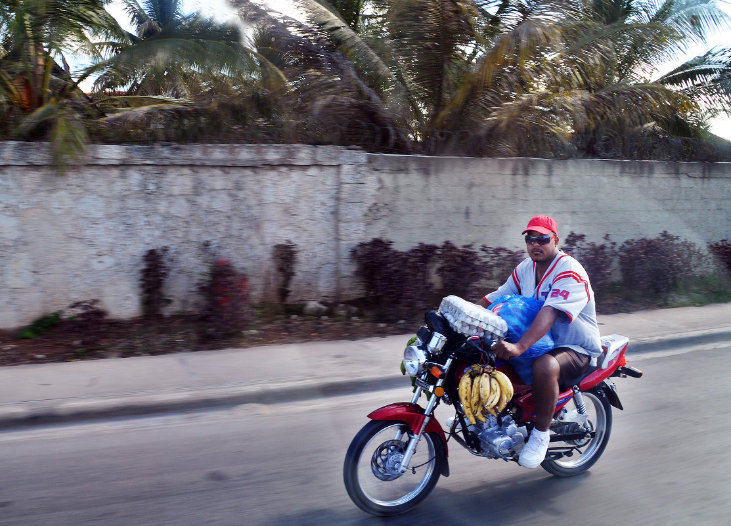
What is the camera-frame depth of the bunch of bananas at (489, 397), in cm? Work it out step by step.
Opposite edges: (474, 364), (474, 424)
Actual size parallel to the image plane ≈ 32.6 cm
Size in the image = 424 - 364 = 60 px
Focal length ≈ 610 px
Depth = focal length * actual size / size in the image = 610 * 32.6 / 60 = 331.4 cm
